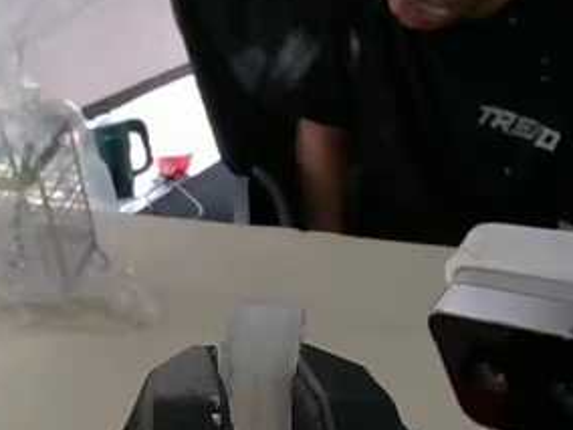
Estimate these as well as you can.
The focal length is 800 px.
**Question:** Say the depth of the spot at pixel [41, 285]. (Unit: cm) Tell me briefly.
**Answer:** Depth: 56.5 cm.

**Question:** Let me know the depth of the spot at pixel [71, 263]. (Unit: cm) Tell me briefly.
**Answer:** Maybe 58.0 cm.

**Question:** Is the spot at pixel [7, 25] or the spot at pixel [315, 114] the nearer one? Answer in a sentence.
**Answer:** The nearer one is the spot at pixel [7, 25].

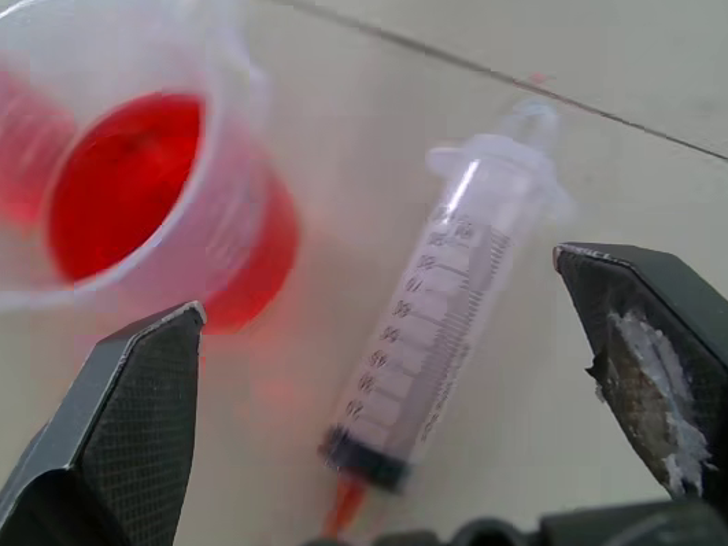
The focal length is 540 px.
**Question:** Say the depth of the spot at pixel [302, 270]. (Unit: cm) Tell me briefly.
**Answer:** Depth: 20.7 cm.

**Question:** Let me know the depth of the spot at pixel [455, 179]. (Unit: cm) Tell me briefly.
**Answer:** Maybe 20.8 cm.

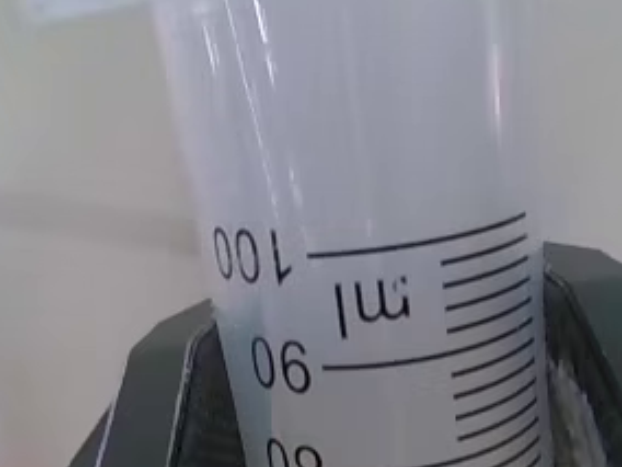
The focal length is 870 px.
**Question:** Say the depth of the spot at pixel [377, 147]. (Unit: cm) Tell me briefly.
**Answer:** Depth: 7.4 cm.

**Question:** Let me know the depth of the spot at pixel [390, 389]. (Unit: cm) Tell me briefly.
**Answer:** Maybe 7.7 cm.

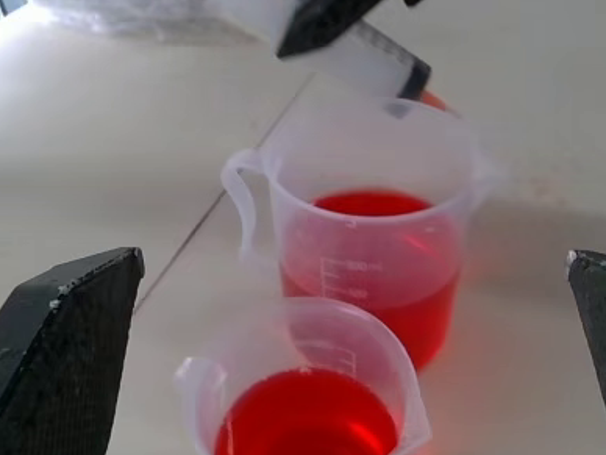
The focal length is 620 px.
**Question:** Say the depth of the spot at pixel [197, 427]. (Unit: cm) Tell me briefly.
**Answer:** Depth: 20.4 cm.

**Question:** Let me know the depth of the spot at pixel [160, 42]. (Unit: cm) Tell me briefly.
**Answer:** Maybe 58.8 cm.

